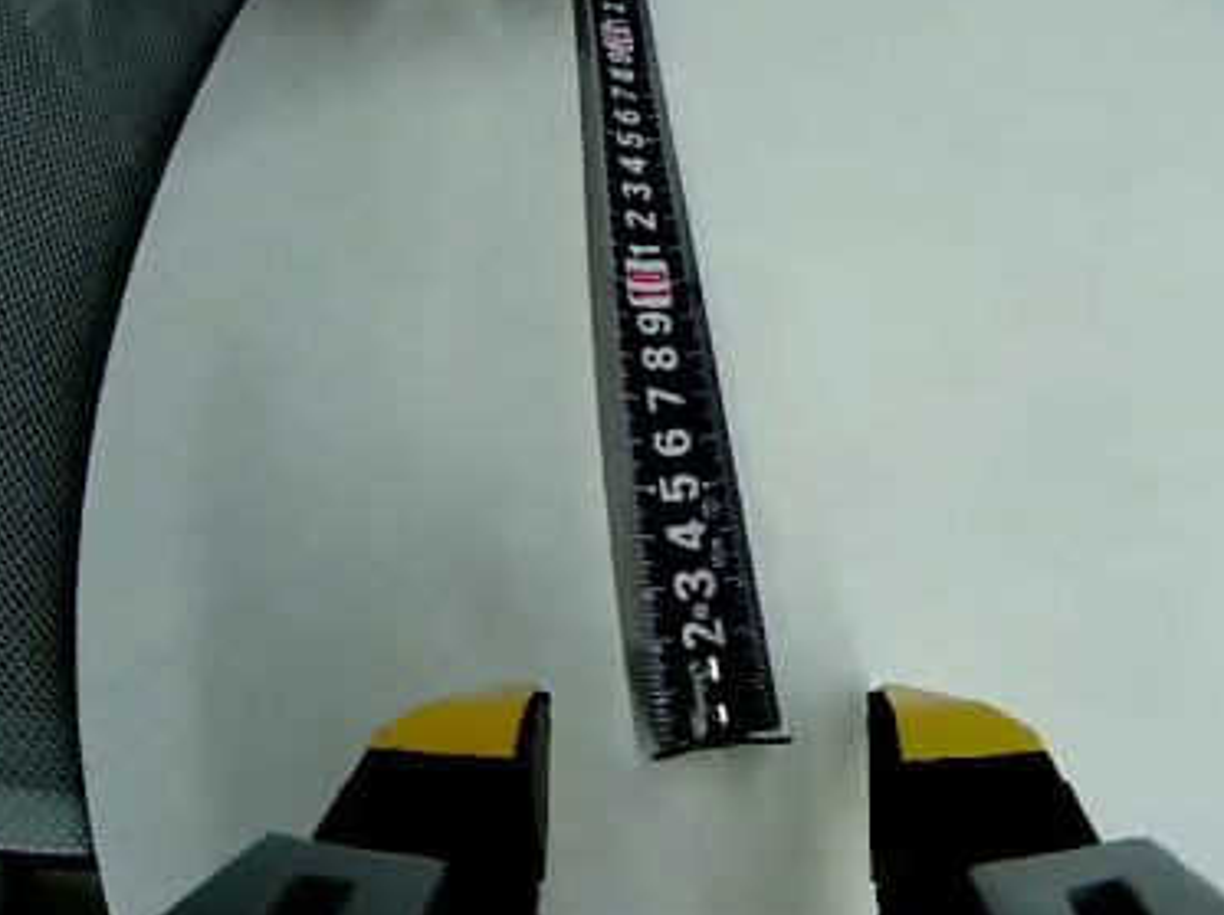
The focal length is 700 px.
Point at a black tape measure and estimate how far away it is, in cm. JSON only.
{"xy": [684, 565], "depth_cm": 13.2}
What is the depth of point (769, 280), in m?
0.175
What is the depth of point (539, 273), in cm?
17.7
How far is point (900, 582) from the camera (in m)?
0.141
